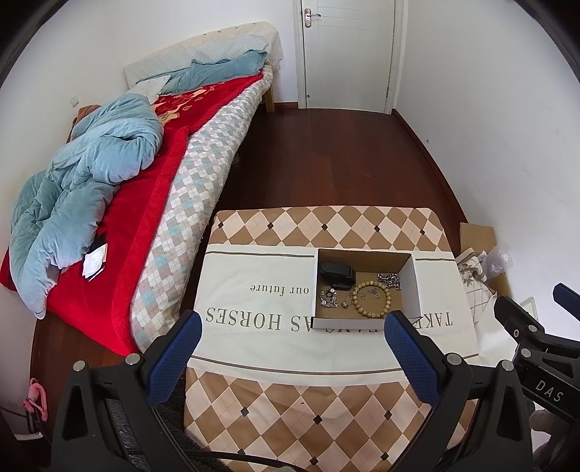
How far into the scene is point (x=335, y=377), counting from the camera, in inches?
12.4 in
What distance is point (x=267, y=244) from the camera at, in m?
0.467 m
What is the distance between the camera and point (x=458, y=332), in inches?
12.9 in
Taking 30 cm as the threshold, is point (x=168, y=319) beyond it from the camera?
yes
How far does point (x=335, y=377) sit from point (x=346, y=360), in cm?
3.4 cm
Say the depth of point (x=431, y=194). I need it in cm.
116.4 cm
